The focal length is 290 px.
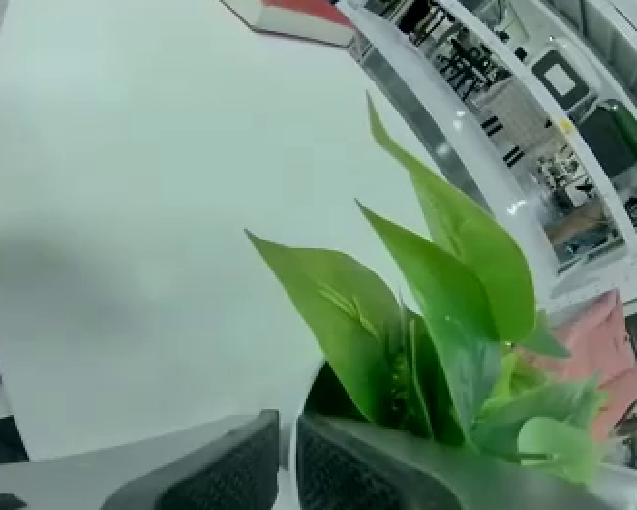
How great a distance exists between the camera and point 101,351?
139mm

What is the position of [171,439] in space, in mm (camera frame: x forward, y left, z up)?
(139, 84, -108)

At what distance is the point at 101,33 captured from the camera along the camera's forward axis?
0.24 metres

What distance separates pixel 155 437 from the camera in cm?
13.5

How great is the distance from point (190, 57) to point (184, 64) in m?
0.02

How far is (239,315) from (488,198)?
1250 millimetres

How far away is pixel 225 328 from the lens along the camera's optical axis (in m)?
0.19

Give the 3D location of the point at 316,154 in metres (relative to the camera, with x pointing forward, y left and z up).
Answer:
(0.333, 0.001, 0.118)

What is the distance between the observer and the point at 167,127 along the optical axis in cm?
23.6

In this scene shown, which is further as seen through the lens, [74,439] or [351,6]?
[351,6]

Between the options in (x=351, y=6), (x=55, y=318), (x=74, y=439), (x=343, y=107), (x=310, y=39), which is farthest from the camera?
(x=351, y=6)

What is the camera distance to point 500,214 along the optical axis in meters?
1.15

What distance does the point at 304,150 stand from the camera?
1.068 feet

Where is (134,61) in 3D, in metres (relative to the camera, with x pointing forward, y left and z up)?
(0.249, 0.194, 0.215)

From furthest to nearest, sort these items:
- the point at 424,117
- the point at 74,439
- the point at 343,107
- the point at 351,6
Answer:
1. the point at 424,117
2. the point at 351,6
3. the point at 343,107
4. the point at 74,439

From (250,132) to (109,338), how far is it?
0.779 feet

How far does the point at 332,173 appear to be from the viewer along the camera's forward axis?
1.090 ft

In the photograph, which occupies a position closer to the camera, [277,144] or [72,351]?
[72,351]

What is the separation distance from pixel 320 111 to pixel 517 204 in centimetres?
141.3

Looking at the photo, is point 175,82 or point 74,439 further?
point 175,82

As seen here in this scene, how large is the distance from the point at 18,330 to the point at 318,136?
0.35 m

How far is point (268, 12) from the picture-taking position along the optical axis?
0.39 metres

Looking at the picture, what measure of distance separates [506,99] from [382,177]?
2.97 metres
